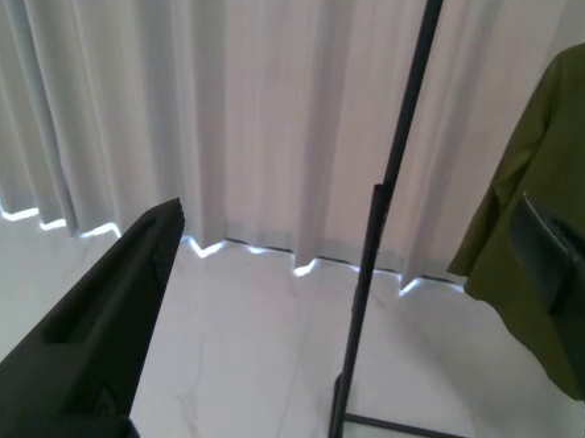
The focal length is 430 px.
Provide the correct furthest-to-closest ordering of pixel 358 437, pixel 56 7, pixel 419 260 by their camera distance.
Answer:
pixel 419 260, pixel 56 7, pixel 358 437

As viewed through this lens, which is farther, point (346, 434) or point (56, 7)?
point (56, 7)

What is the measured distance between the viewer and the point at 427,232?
1.536 m

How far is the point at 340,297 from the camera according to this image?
1.559 meters

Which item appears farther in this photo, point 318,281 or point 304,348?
point 318,281

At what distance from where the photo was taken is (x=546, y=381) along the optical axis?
4.239 ft

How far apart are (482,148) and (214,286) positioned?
40.88 inches

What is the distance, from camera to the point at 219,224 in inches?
67.78

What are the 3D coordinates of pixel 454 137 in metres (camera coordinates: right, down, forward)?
(0.523, -0.259, 1.343)

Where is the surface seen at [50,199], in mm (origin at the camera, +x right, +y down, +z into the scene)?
(-959, -75, 1727)

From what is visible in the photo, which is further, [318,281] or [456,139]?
[318,281]

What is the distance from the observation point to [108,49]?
1.387m

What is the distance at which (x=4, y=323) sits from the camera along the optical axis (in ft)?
4.402

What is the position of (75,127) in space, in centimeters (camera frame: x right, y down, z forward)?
(-77.1, -32.7, 155.1)

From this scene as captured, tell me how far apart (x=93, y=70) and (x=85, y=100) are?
131 mm

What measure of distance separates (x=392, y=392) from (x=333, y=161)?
2.571ft

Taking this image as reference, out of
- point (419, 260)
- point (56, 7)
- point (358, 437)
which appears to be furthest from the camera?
point (419, 260)

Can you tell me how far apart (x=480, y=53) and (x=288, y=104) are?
0.594 metres

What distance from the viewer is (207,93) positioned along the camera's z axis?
1.423 metres

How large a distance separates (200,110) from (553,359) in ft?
4.002

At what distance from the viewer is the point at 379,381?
126.0 cm

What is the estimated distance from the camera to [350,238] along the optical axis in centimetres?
165.9

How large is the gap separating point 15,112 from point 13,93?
0.072 m
